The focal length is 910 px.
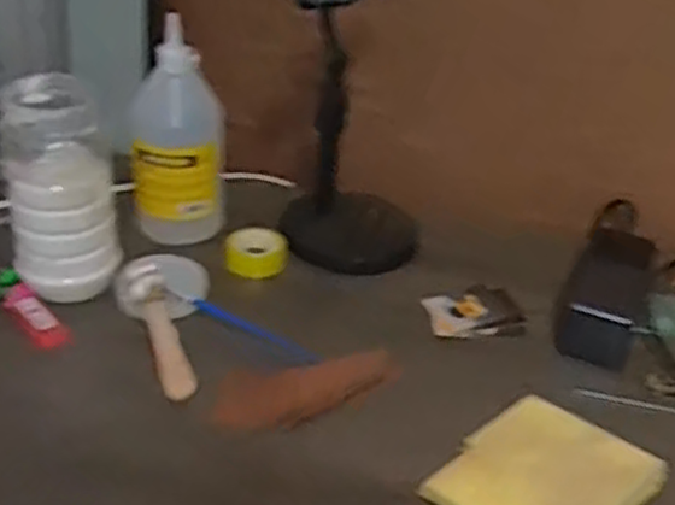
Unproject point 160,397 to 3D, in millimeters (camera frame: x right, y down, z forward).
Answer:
(-125, 102, 652)

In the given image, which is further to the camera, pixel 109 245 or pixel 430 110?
pixel 430 110

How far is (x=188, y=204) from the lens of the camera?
0.770 meters

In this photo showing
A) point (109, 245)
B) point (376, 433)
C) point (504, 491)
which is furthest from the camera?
point (109, 245)

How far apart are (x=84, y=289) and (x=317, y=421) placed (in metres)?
0.224

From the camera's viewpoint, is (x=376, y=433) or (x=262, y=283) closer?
(x=376, y=433)

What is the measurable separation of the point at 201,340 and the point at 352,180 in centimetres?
26.0

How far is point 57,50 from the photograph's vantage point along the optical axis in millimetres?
899

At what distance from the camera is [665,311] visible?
2.487 ft

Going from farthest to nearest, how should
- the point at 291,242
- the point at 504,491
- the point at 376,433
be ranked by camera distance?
the point at 291,242, the point at 376,433, the point at 504,491

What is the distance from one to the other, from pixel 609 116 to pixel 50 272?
0.526 m

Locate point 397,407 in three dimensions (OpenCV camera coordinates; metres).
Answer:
(0.043, 0.111, 0.650)

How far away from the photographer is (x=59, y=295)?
2.371 ft

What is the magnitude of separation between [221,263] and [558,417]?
310 millimetres

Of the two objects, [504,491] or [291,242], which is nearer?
[504,491]

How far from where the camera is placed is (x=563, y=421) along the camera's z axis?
0.637 metres

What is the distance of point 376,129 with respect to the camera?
868 mm

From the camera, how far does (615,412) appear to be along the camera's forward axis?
66.1 cm

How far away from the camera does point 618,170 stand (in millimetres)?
885

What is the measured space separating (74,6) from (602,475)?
0.621m

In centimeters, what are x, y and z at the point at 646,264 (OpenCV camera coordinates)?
(26.1, 1.0, 76.3)

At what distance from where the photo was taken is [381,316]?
0.737 metres

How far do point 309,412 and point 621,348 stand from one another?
25.6 cm
